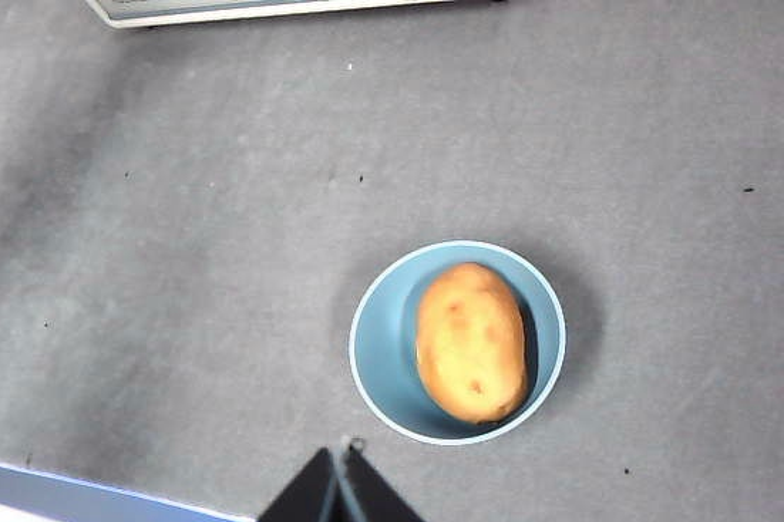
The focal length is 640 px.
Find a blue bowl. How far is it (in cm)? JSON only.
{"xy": [380, 347], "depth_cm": 39.7}
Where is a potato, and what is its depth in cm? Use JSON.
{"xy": [473, 373], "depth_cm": 35.0}
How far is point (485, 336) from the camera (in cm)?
35.1
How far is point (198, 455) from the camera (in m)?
0.45
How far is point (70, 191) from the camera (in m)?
0.57
